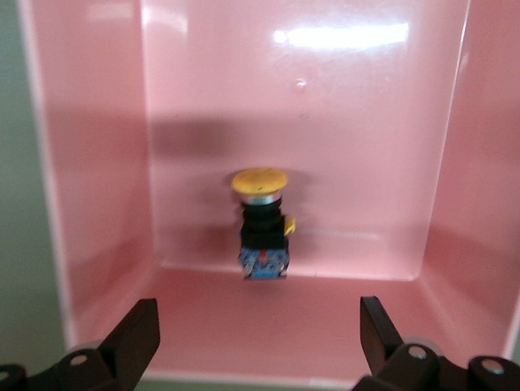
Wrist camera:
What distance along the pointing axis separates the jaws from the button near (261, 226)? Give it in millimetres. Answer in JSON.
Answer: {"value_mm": 83}
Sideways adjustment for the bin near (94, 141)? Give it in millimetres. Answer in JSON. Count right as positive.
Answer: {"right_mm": -95}
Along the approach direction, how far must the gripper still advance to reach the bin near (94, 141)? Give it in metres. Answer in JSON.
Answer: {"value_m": 0.039}
